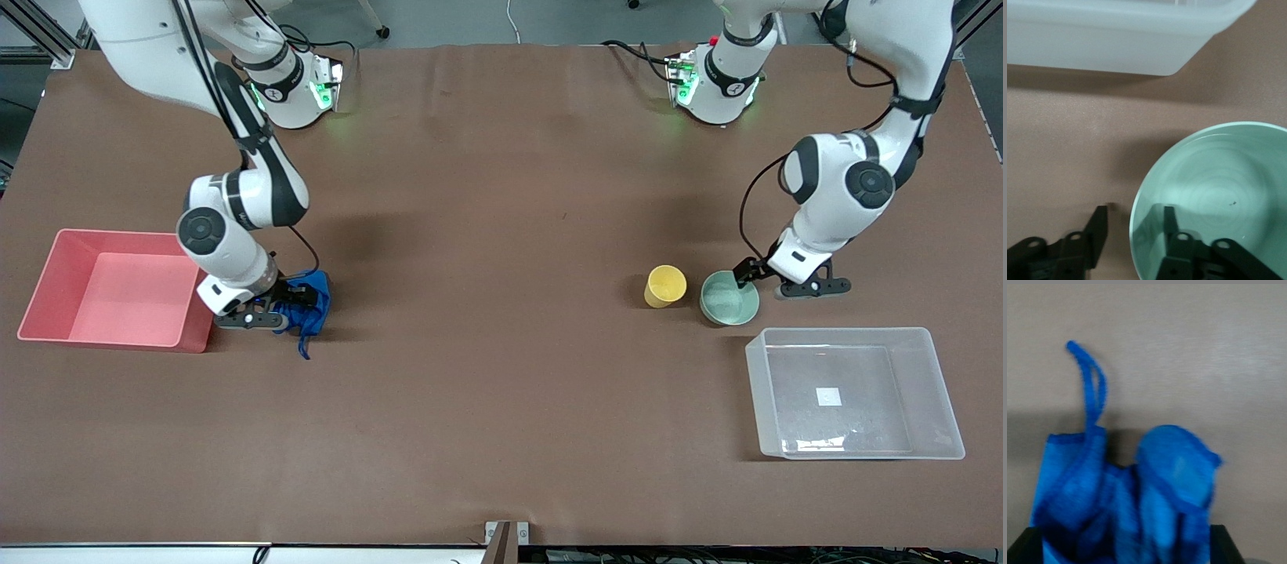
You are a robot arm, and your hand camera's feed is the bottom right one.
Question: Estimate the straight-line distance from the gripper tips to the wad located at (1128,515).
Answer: 1.1 in

